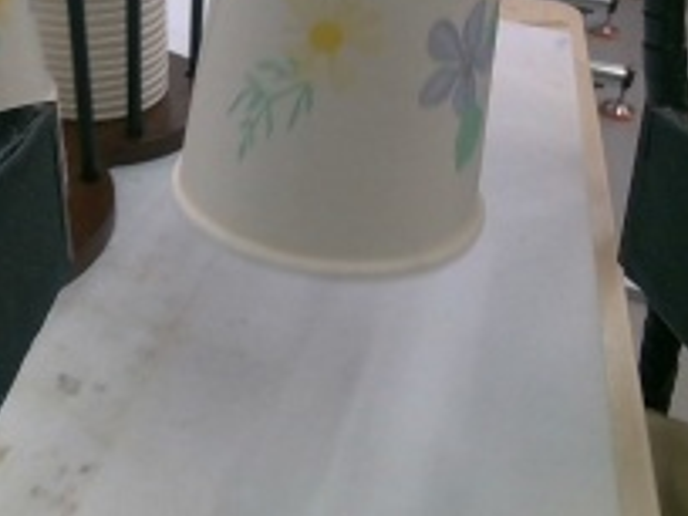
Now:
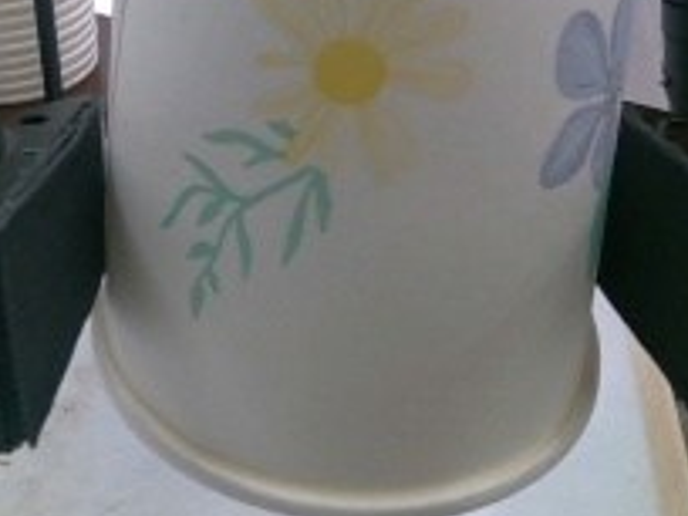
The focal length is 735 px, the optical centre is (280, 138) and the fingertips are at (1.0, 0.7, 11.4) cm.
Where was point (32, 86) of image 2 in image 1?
[120, 105]
